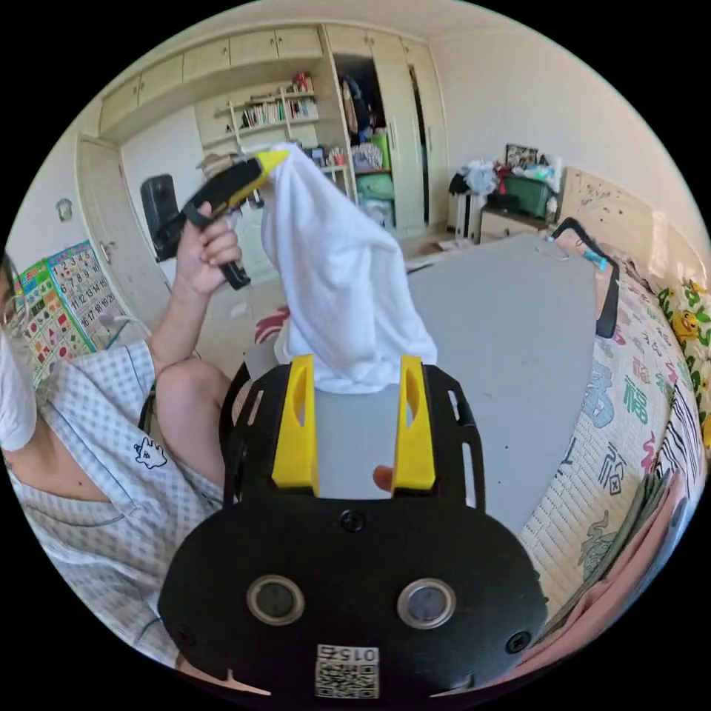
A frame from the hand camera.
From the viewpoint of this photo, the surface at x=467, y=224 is 178 centimetres away.
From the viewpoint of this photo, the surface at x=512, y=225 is 128 centimetres away.
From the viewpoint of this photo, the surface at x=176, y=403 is 33 centimetres away.
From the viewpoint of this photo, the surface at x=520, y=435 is 21 centimetres away.
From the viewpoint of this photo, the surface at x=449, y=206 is 225 centimetres away.
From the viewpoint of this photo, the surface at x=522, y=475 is 18 centimetres away.
